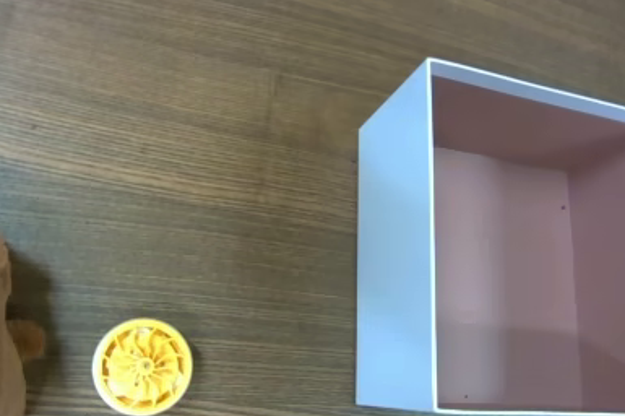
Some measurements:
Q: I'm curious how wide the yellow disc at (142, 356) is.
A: 50 mm
